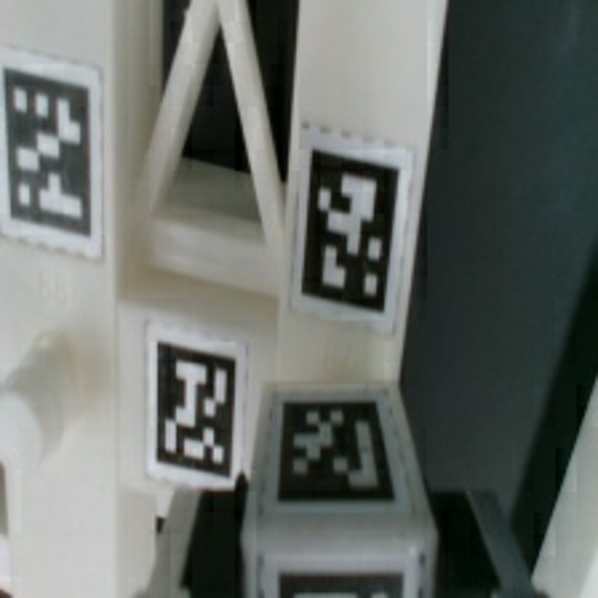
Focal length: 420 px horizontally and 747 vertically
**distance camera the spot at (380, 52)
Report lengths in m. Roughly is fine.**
0.09 m.

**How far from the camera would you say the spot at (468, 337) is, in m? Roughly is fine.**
0.21 m.

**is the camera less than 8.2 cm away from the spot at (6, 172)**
No.

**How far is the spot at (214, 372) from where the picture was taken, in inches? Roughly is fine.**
4 in.

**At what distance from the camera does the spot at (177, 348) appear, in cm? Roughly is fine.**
11 cm.

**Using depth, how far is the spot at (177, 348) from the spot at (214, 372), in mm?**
10 mm.

